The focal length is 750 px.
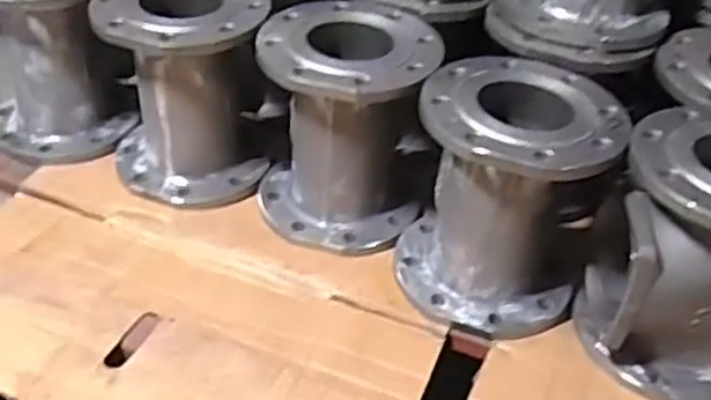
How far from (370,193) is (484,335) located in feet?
0.751

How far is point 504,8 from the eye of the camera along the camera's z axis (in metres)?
0.946

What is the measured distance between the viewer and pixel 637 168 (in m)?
0.726

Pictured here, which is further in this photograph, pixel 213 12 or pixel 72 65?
pixel 72 65

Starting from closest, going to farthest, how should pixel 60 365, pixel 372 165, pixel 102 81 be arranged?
pixel 60 365
pixel 372 165
pixel 102 81

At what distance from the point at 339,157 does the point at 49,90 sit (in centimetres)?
41.5

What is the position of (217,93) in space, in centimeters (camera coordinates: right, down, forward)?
(-17.3, -13.5, 94.4)

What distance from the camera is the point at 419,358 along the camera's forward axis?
82.8 centimetres

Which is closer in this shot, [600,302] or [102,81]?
[600,302]

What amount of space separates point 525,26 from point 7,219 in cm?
68.3

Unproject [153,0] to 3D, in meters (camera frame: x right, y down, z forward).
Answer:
(-0.243, -0.240, 0.900)

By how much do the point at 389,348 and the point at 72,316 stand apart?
13.75 inches

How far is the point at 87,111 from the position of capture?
103.5 cm

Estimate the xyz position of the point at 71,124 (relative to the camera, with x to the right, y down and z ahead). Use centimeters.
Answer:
(-39.3, -10.5, 103.4)

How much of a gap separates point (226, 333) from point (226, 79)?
0.323m

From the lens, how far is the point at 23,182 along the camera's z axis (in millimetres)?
996

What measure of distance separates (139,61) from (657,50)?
2.066 feet

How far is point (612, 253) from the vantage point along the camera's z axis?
0.846 metres

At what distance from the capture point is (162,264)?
0.891m

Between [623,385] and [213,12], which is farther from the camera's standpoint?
[213,12]

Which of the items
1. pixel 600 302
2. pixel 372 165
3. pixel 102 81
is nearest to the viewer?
pixel 600 302

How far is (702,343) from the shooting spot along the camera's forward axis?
81.5 centimetres

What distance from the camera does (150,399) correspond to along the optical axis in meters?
0.740
